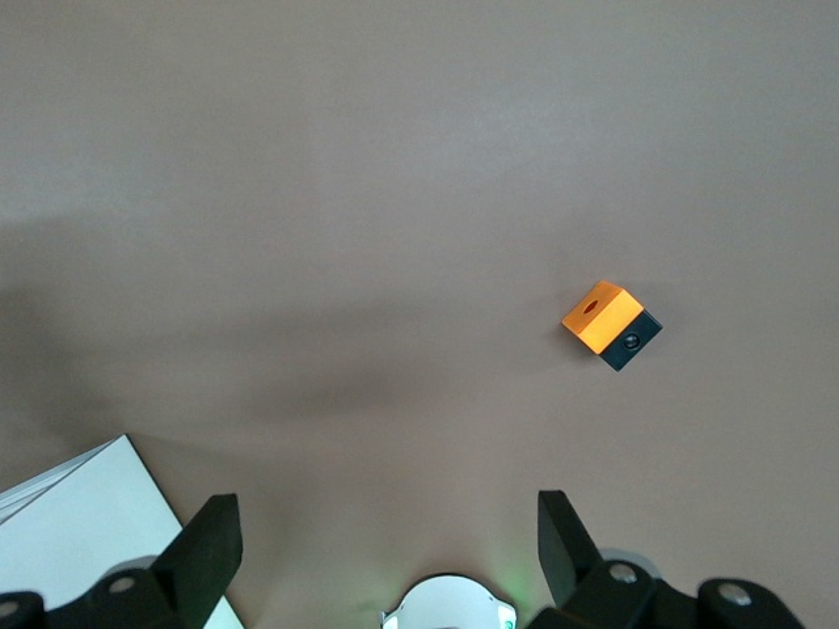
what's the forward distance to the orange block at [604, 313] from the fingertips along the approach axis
39.1 centimeters or so.

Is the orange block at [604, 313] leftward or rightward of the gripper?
Right for the orange block at [604, 313].

